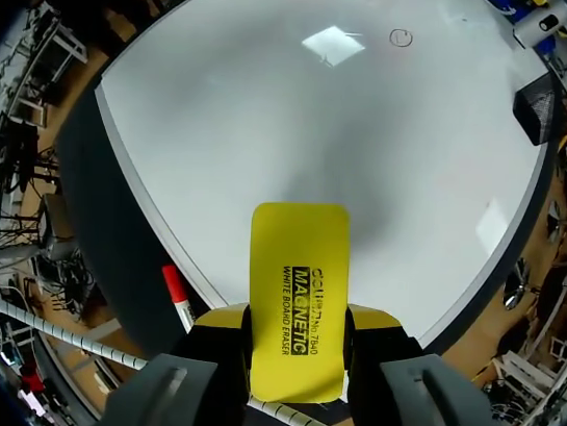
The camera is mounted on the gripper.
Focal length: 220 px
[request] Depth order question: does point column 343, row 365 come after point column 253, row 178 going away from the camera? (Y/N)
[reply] N
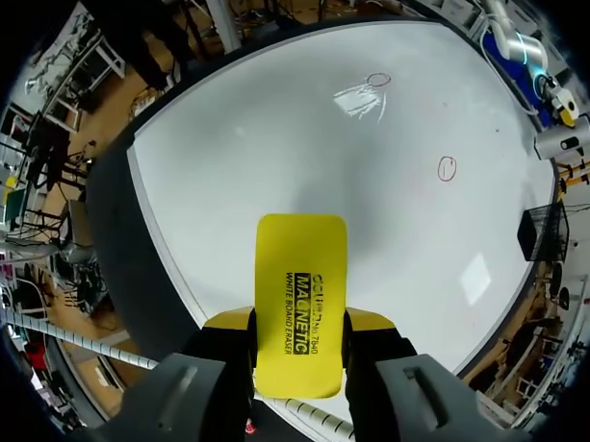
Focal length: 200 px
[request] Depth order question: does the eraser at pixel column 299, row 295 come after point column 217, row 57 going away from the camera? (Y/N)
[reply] N
